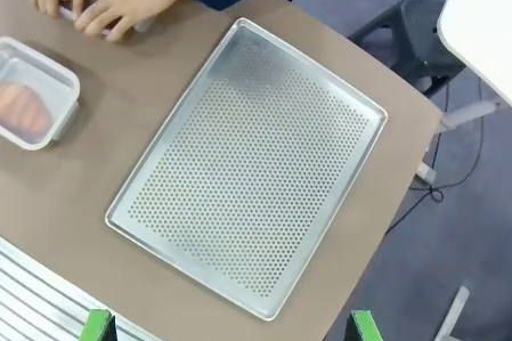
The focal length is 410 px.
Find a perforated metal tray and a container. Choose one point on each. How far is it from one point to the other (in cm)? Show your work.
Perforated metal tray: pixel (234, 194), depth: about 64.3 cm
Container: pixel (8, 61), depth: about 60.1 cm
Difference across the image: about 44.3 cm
Depth difference = 64.3 - 60.1 = 4.2 cm
Straight-line distance = sqrt(difference across the image^2 + depth difference^2) = sqrt(44.3^2 + 4.2^2) = 44.5 cm
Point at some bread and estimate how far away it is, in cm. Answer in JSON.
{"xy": [18, 108], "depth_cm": 57.1}
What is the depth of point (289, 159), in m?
0.654
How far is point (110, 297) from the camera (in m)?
0.615
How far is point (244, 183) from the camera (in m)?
0.645
